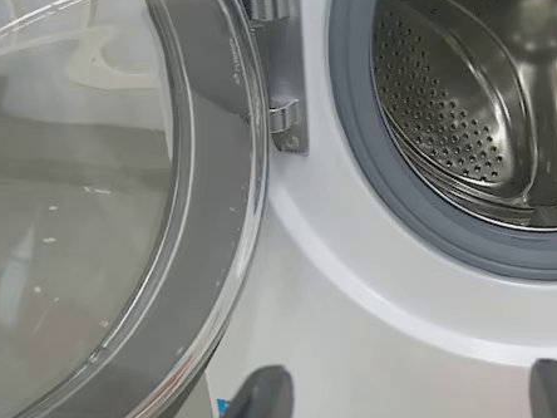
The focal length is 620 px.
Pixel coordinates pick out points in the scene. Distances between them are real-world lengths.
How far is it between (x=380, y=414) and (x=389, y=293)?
5.50 inches

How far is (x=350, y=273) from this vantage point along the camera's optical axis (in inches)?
21.80

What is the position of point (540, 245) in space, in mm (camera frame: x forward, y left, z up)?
(481, -217, -27)

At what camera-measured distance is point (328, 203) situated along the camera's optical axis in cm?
52.9

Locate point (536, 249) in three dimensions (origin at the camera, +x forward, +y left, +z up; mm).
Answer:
(484, -215, -30)

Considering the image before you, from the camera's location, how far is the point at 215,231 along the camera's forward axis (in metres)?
0.39

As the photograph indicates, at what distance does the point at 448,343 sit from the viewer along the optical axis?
0.54 metres

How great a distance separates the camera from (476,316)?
0.52 meters

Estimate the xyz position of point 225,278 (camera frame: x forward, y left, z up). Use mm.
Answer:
(391, 31, -43)

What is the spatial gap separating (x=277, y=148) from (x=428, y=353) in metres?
0.23

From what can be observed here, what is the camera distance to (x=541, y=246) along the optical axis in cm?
48.1

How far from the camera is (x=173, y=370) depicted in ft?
1.25

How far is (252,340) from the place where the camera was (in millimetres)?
582

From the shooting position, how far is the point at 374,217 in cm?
52.4
